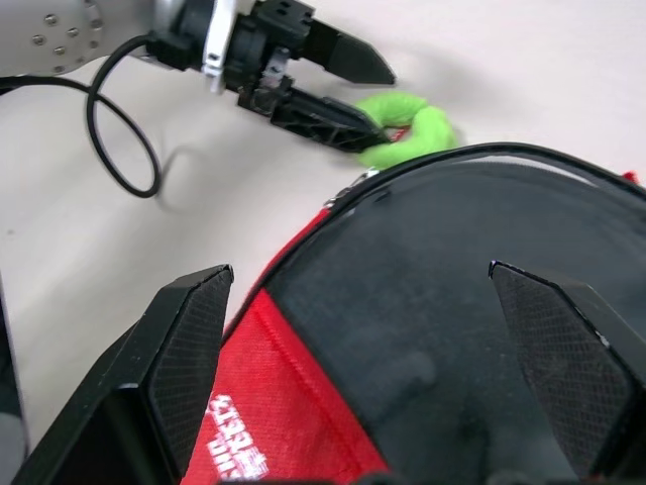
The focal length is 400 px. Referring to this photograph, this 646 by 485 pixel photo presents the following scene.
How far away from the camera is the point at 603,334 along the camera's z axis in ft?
0.216

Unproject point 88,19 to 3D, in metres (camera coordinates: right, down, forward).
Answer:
(-0.115, -0.111, 0.197)

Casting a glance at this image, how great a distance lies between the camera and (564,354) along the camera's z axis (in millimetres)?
74

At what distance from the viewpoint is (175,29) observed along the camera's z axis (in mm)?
210

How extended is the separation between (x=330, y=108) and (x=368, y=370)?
14.6 cm

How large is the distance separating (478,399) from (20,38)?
25.7 centimetres

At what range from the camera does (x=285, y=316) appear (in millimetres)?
185

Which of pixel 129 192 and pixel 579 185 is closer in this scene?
pixel 579 185

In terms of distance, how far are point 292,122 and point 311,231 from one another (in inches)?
2.95

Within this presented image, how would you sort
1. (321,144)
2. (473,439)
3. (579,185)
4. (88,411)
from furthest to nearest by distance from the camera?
(321,144) > (579,185) > (473,439) > (88,411)

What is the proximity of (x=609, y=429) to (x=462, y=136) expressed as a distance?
209 mm

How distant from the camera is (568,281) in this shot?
3.18 inches

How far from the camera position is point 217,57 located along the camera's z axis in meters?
0.207

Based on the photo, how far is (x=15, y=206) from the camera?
306 mm

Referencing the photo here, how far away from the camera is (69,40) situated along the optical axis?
0.198m

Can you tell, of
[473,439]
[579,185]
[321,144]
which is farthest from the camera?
[321,144]

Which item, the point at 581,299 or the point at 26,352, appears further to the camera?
the point at 26,352

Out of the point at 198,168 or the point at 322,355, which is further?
the point at 198,168

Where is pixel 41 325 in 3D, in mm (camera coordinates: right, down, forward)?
(-164, 50, 234)

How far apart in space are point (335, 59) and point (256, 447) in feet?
0.796

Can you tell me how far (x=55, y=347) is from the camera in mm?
222

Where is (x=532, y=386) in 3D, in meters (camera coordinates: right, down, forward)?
(0.046, 0.031, 0.085)

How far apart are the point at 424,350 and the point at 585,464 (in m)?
0.099
